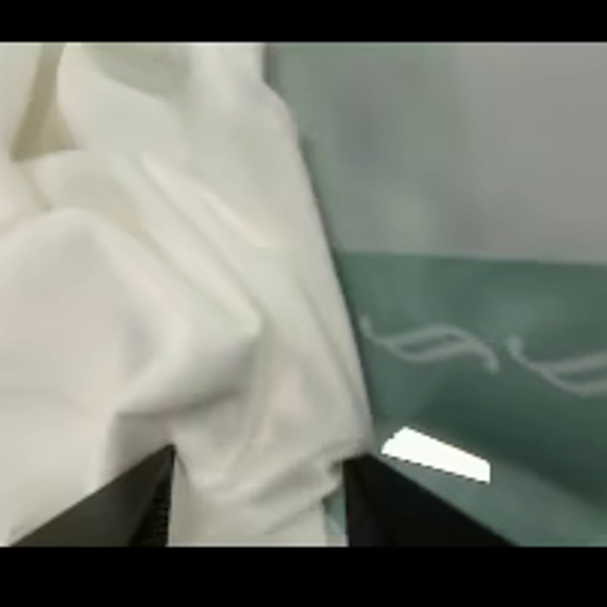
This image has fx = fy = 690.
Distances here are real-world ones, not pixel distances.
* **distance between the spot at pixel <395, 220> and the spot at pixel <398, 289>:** 0.016 meters.
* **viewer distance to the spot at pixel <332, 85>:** 0.151 meters.
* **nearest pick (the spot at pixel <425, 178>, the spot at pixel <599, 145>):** The spot at pixel <599, 145>.
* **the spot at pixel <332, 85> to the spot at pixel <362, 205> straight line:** 0.027 meters.
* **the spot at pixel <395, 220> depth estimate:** 0.153 meters.
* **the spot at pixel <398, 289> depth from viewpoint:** 0.160 meters.
